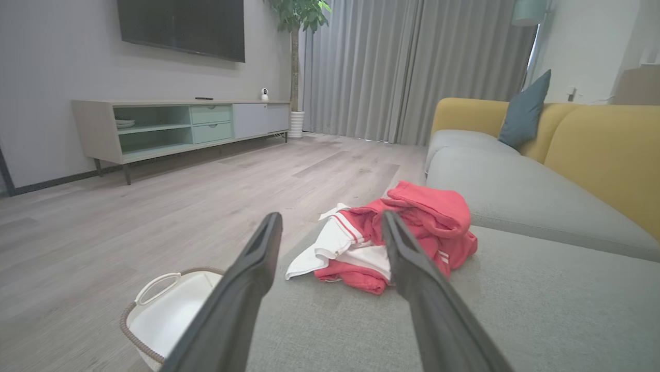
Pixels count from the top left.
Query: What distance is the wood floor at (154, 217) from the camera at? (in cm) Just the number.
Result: 122.4
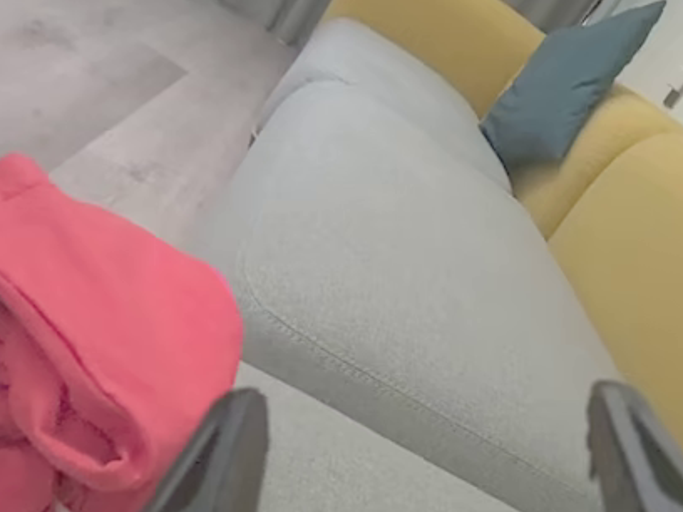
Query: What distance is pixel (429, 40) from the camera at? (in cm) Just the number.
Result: 281.5
